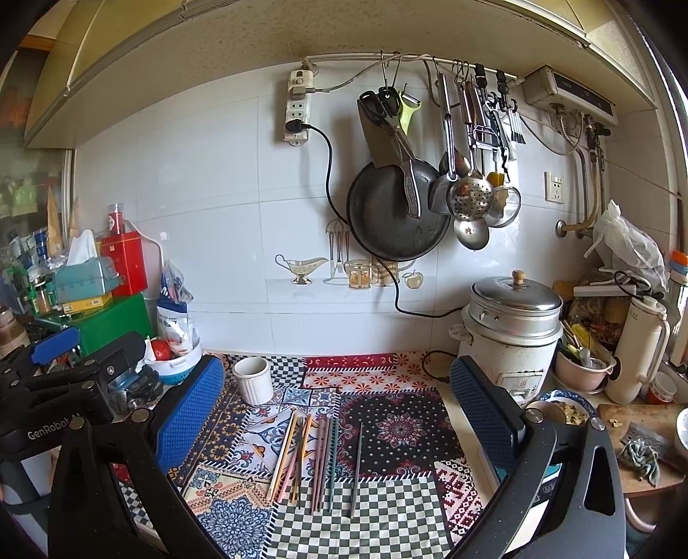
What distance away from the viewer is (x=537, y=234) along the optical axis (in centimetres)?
59.8

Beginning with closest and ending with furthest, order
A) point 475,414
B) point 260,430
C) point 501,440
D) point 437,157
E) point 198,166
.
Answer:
point 501,440, point 475,414, point 260,430, point 437,157, point 198,166

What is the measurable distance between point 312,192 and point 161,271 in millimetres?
530

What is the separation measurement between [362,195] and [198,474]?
2.170 ft

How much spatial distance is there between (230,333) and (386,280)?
18.72 inches

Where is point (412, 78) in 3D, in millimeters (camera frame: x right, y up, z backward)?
(194, 525, -509)

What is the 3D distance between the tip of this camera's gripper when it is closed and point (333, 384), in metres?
0.587

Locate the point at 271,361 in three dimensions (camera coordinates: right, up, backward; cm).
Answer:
(-19.0, -22.6, -73.6)

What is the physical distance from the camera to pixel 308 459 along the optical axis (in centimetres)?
43.1

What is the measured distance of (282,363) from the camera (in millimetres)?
735

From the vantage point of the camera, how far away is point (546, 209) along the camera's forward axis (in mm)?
574

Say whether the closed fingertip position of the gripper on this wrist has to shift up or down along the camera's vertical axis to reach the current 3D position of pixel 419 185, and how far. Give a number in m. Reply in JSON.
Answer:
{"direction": "up", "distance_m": 0.241}

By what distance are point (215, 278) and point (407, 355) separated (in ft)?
1.916

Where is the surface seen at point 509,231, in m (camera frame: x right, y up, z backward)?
(0.474, 0.143, -0.606)

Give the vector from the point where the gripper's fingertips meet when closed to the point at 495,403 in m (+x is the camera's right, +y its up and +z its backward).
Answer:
(0.056, -0.006, 0.054)

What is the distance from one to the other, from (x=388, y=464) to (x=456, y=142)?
68.7 cm

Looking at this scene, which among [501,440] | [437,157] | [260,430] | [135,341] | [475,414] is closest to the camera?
[501,440]

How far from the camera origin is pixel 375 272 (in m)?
0.663

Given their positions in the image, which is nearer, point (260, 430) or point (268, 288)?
point (260, 430)

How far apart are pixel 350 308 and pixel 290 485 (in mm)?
454

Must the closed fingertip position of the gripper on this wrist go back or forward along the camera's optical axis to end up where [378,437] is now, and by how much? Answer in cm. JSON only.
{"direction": "forward", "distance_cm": 35.2}

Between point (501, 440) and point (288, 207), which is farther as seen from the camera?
point (288, 207)

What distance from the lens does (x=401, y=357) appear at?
711mm

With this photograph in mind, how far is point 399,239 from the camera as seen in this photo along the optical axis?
0.567 metres

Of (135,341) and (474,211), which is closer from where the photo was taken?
(135,341)

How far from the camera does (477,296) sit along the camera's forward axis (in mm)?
511

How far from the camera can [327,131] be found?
0.570 metres
